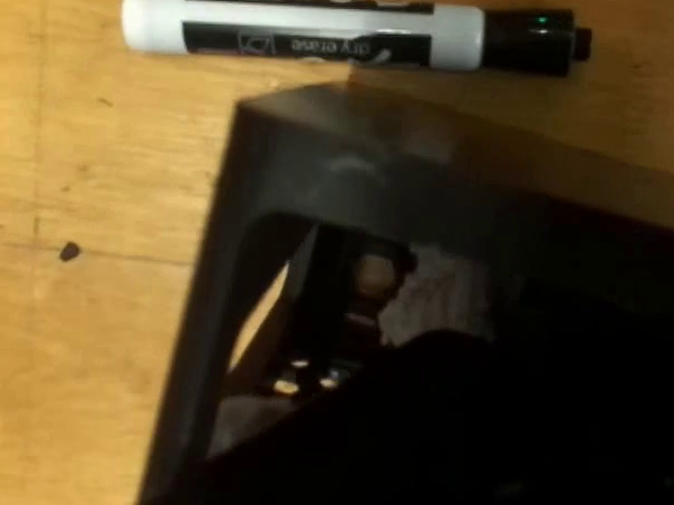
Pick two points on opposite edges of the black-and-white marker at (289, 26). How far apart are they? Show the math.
Real span ≈ 12.4 cm
Edge pixels: (121, 16), (590, 44)
Apparent span = √((590 - 121)² + (44 - 16)²) = 470 px
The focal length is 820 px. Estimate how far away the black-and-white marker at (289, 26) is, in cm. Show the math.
Distance from the camera = focal length · real span / apparent span = 820 · 12.4 / 470 = 21.6 cm
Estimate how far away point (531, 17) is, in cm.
21.4
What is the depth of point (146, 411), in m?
0.241
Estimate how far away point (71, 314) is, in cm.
23.7
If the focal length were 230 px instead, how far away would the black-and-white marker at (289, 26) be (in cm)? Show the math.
Distance from the camera = focal length · real span / apparent span = 230 · 12.4 / 470 = 6.1 cm
